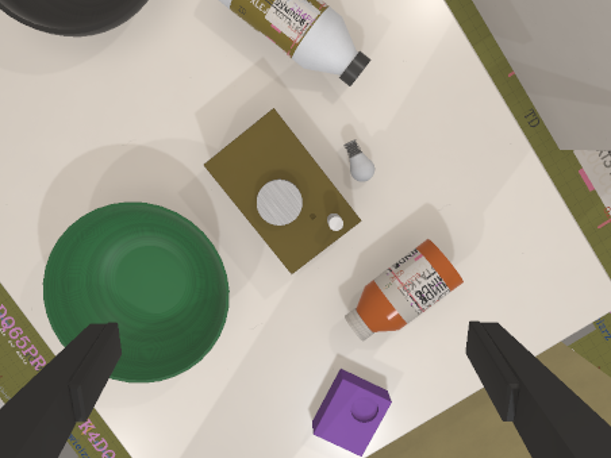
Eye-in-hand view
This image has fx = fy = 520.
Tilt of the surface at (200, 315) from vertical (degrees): 43
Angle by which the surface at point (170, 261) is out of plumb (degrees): 89
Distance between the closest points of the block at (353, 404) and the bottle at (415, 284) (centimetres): 4.5
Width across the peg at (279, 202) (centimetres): 4.0
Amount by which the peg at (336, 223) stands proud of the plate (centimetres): 2.3
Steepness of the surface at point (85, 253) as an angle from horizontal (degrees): 51
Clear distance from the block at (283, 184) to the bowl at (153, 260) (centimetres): 3.7
